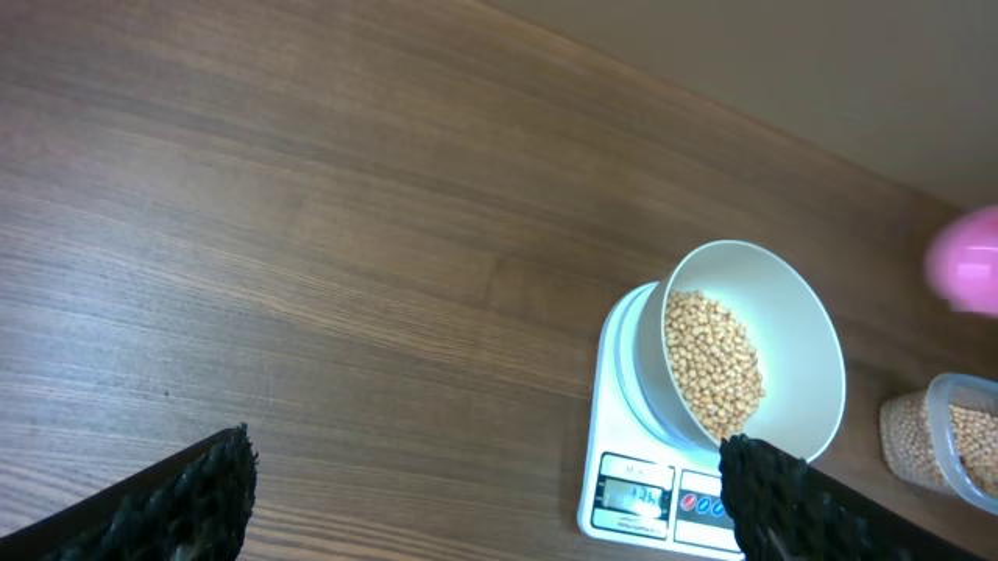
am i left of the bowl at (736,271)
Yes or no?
Yes
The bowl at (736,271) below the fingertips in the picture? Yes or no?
No
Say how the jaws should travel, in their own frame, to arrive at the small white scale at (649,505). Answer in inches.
4.5 right, 9.9 down, 7.9 forward
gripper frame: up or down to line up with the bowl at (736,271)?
down
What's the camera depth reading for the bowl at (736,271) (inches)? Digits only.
16.2
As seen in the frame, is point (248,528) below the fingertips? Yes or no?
Yes
